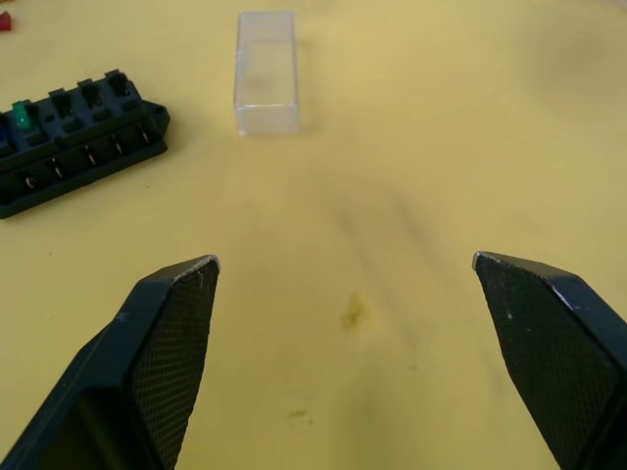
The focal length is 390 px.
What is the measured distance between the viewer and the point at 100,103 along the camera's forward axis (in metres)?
0.200

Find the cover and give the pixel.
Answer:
(266, 85)

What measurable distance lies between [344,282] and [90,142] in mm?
146

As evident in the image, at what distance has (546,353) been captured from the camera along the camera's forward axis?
7.2cm

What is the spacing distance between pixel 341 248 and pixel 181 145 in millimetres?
109

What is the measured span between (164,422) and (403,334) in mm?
115

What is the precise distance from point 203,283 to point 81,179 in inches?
5.82

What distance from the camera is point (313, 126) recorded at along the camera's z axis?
22.1 cm

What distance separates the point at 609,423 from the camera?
0.193 feet

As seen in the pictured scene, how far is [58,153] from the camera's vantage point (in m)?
0.187

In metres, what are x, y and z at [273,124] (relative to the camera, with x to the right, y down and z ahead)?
(-0.023, -0.060, 0.216)

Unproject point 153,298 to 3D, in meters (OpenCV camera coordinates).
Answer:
(-0.029, 0.012, 0.068)

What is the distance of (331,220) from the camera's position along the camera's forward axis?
19.1 cm

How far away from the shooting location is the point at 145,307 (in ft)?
0.217

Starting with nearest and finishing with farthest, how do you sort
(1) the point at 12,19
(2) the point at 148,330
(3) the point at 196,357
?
(2) the point at 148,330 < (3) the point at 196,357 < (1) the point at 12,19

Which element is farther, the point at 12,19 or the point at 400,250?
the point at 12,19

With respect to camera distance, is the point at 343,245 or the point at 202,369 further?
the point at 343,245

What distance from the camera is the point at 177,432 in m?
0.071
